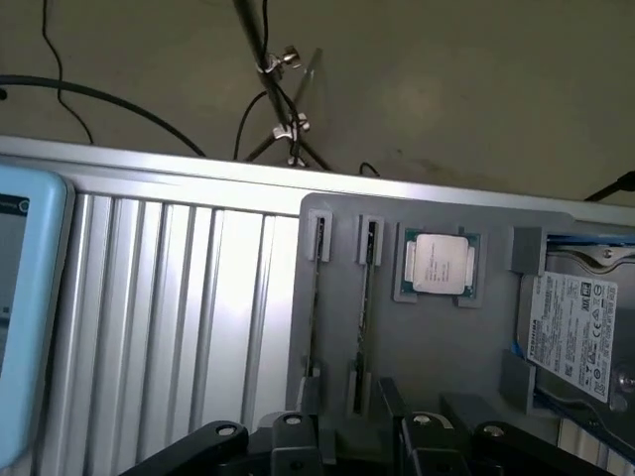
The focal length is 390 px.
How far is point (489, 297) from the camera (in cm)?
29.3
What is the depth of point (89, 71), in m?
1.159
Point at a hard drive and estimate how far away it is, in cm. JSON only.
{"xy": [576, 309], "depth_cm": 22.3}
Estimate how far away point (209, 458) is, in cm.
8.4
